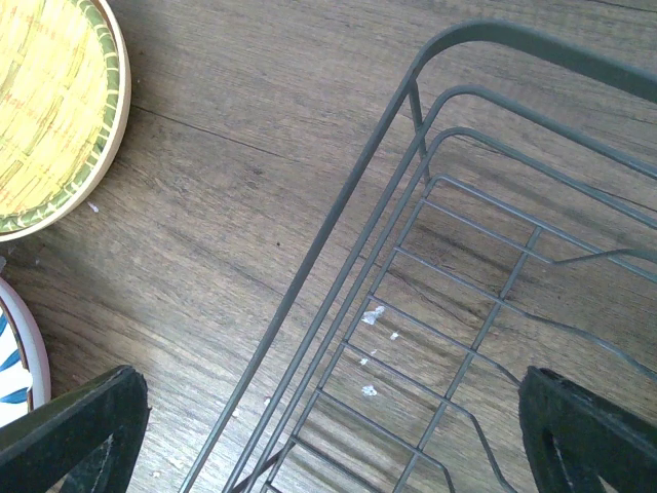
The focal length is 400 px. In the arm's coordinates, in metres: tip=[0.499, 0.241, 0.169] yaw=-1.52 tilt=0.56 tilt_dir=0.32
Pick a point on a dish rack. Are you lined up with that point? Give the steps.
Dish rack: pixel (640, 84)
Where the gripper would land: (373, 328)
Gap right in the picture: about 0.085 m
Gap up in the picture: about 0.082 m
Picture right, in the arm's axes = (cos(yaw), sin(yaw)) = (cos(-1.52), sin(-1.52)) = (0.051, -0.999)
Picture up, in the arm's axes = (-sin(yaw), cos(yaw)) = (0.999, 0.051)
Move = gap right * picture right + gap up * picture up = 0.085 * (0.051, -0.999) + 0.082 * (0.999, 0.051) = (0.086, -0.081) m
New position = tip + move = (0.499, 0.241) + (0.086, -0.081) = (0.585, 0.160) m
Distance to move = sqrt(0.086^2 + (-0.081)^2) = 0.118 m
Lined up (within 0.02 m)? 0.118 >= 0.02, so no
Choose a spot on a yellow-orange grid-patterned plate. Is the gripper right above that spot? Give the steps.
Yellow-orange grid-patterned plate: pixel (65, 69)
Where the gripper would land: (373, 328)
Gap right in the picture: about -0.207 m
Gap up in the picture: about 0.172 m
Picture right, in the arm's axes = (cos(yaw), sin(yaw)) = (cos(-1.52), sin(-1.52)) = (0.051, -0.999)
Picture up, in the arm's axes = (-sin(yaw), cos(yaw)) = (0.999, 0.051)
Move = gap right * picture right + gap up * picture up = -0.207 * (0.051, -0.999) + 0.172 * (0.999, 0.051) = (0.161, 0.216) m
New position = tip + move = (0.499, 0.241) + (0.161, 0.216) = (0.660, 0.457) m
Distance to move = sqrt(0.161^2 + 0.216^2) = 0.269 m
Lined up (within 0.02 m)? 0.269 >= 0.02, so no
